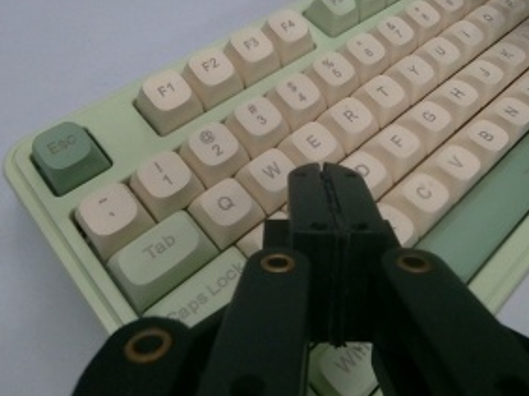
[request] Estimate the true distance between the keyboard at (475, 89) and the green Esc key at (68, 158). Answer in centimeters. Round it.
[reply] Estimated: 15 cm.
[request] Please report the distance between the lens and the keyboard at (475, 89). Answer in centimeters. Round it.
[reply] I'd say 16 cm.
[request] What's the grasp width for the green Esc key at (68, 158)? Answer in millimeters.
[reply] 19 mm or so.
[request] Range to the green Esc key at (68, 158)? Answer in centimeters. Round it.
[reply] 12 cm or so.
